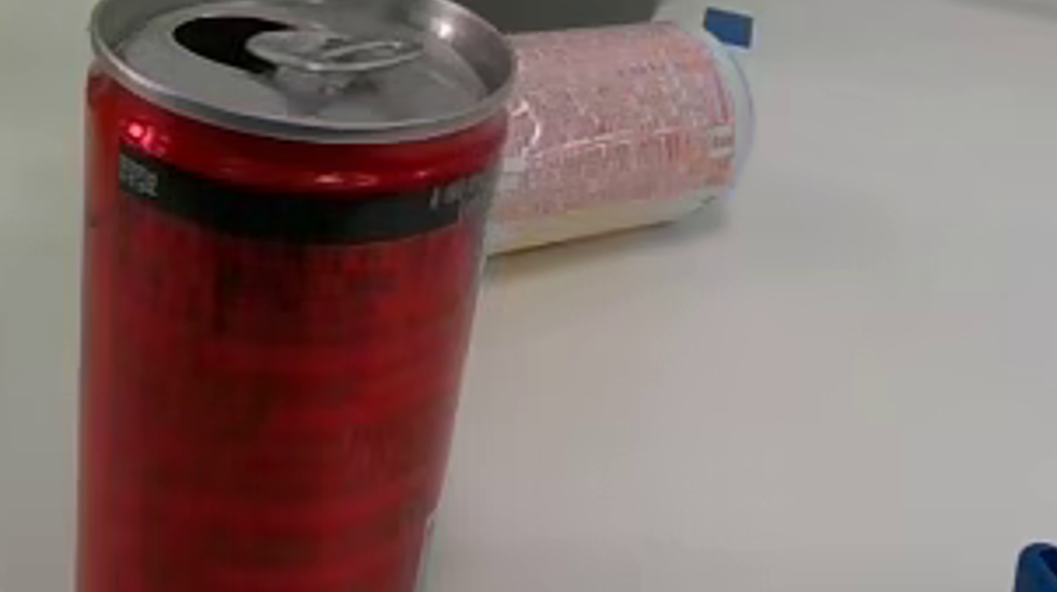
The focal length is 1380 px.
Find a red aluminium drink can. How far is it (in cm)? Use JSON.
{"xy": [281, 225], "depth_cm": 15.1}
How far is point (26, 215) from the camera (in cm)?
32.4
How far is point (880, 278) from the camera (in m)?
0.368
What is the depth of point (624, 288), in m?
0.340
